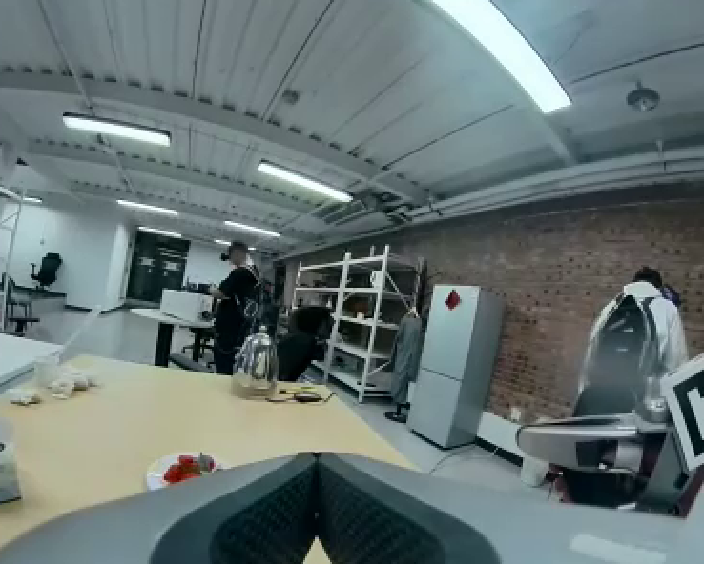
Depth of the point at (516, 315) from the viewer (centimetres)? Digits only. 266.8
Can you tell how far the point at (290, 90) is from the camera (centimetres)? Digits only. 222.8
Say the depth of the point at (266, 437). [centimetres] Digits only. 58.9
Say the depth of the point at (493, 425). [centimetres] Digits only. 250.6
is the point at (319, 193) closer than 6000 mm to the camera Yes
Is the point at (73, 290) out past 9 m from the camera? No
